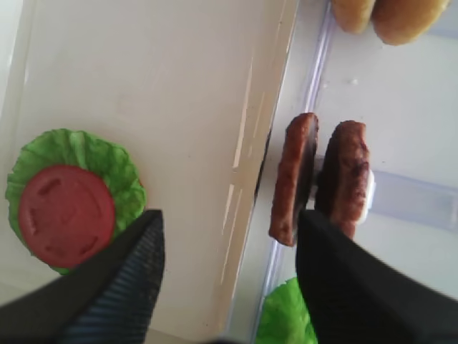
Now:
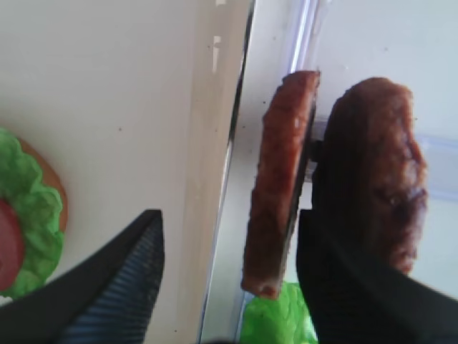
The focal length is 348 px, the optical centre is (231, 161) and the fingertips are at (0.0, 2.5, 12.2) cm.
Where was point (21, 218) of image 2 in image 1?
[116, 208]
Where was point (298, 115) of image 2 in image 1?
[301, 131]
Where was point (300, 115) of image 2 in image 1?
[303, 131]
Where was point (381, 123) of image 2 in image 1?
[347, 134]
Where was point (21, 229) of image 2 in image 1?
[115, 216]
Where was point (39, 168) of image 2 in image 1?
[137, 174]
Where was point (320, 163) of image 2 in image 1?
[320, 187]
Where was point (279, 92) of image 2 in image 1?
[292, 122]
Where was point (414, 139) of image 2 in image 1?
[364, 141]
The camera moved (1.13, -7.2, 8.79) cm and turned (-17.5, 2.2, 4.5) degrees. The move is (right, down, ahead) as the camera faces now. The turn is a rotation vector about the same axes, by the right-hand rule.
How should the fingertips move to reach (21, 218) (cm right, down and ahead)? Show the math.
In image 1: (116, 208)
Lens distortion: small
With the camera's turn undone = (116, 208) rotated by (17.5, -2.2, -4.5) degrees = (101, 110)
Parallax in y = 110 - 218 = -108 px
Pixels from centre = 110 - 161 = -51 px
Depth = (focal length * move down - pixels from centre * move ahead) / parallax = (348 * (-7.2) - (-51) * 8.79) / (-108) = (-2505.6 - (-448.29)) / (-108) = -2057.31 / (-108) = 19.0 cm
Right of the camera = (x - centre x) * depth / focal length = (21 - 231) * 19.0 / 348 = -11.5 cm
Down from the camera = (y - centre y) * depth / focal length = (218 - 161) * 19.0 / 348 = 3.1 cm
Offset = (right, down, depth) - fingertips = (-11.5, 3.1, 19.0) - (0.0, 2.5, 12.2) = (-11.5, 0.6, 6.8) cm
Between the fingers? no
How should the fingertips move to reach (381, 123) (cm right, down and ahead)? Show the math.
In image 1: (347, 134)
Lens distortion: small
With the camera's turn undone = (347, 134) rotated by (17.5, -2.2, -4.5) degrees = (334, 13)
Parallax in y = 13 - 123 = -110 px
Pixels from centre = 13 - 161 = -148 px
Depth = (focal length * move down - pixels from centre * move ahead) / parallax = (348 * (-7.2) - (-148) * 8.79) / (-110) = (-2505.6 - (-1300.92)) / (-110) = -1204.68 / (-110) = 11.0 cm
Right of the camera = (x - centre x) * depth / focal length = (381 - 231) * 11.0 / 348 = 4.7 cm
Down from the camera = (y - centre y) * depth / focal length = (123 - 161) * 11.0 / 348 = -1.2 cm
Offset = (right, down, depth) - fingertips = (4.7, -1.2, 11.0) - (0.0, 2.5, 12.2) = (4.7, -3.7, -1.2) cm
Between the fingers? no
